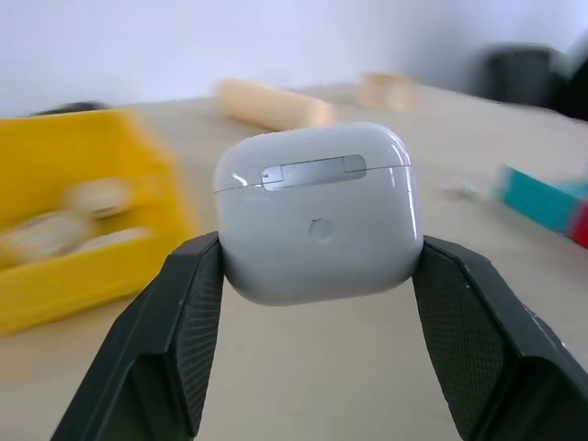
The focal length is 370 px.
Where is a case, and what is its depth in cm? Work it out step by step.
Pixel: (319, 224)
Opposite edges: (220, 226), (414, 201)
Size in the image = sqrt((414 - 220)**2 + (226 - 201)**2) = 196 px
Actual size ~ 4.9 cm
Depth = focal length * actual size / size in the image = 370 * 4.9 / 196 = 9.3 cm
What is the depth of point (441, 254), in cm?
8.4
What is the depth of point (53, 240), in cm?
24.2
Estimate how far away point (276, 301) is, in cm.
9.4
